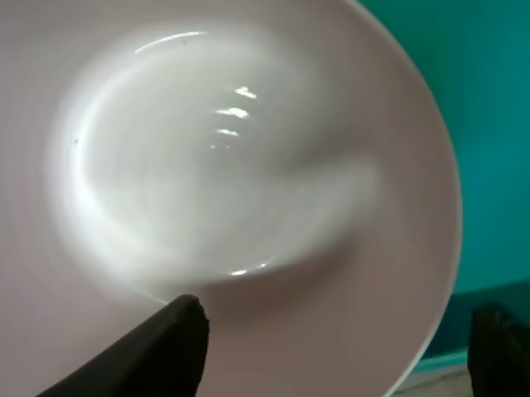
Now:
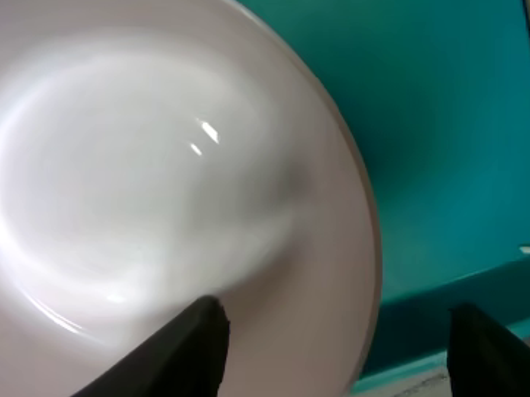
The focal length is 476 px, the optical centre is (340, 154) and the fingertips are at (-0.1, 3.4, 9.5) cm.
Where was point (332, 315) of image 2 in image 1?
[389, 302]
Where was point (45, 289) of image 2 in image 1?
[115, 246]
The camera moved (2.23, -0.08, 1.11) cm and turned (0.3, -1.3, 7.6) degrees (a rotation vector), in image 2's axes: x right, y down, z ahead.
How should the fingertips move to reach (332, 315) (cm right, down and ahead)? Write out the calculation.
In image 1: (389, 302)
Lens distortion: small
Corrected for the turn = (389, 302) rotated by (-0.3, 1.3, -7.6) degrees = (419, 297)
Disparity in x = 419 - 332 = 87 px
Pixels from centre = 419 - 340 = 79 px
Depth = (focal length * move right - pixels from centre * move ahead) / disparity = (476 * 2.23 - 79 * 1.11) / 87 = (1061.48 - 87.69) / 87 = 973.79 / 87 = 11.2 cm
Right of the camera = (x - centre x) * depth / focal length = (332 - 340) * 11.2 / 476 = -0.2 cm
Down from the camera = (y - centre y) * depth / focal length = (315 - 154) * 11.2 / 476 = 3.8 cm
Offset = (right, down, depth) - fingertips = (-0.2, 3.8, 11.2) - (-0.1, 3.4, 9.5) = (-0.1, 0.4, 1.7) cm
Between the fingers? maybe
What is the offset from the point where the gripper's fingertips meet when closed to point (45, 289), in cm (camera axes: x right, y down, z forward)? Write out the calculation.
In image 1: (115, 246)
Lens distortion: small
Corrected for the turn = (115, 246) rotated by (-0.3, 1.3, -7.6) degrees = (142, 276)
Disparity in x = 142 - 45 = 97 px
Pixels from centre = 142 - 340 = -198 px
Depth = (focal length * move right - pixels from centre * move ahead) / disparity = (476 * 2.23 - (-198) * 1.11) / 97 = (1061.48 - (-219.78)) / 97 = 1281.26 / 97 = 13.2 cm
Right of the camera = (x - centre x) * depth / focal length = (45 - 340) * 13.2 / 476 = -8.2 cm
Down from the camera = (y - centre y) * depth / focal length = (289 - 154) * 13.2 / 476 = 3.7 cm
Offset = (right, down, depth) - fingertips = (-8.2, 3.7, 13.2) - (-0.1, 3.4, 9.5) = (-8.1, 0.3, 3.7) cm
Between the fingers? no
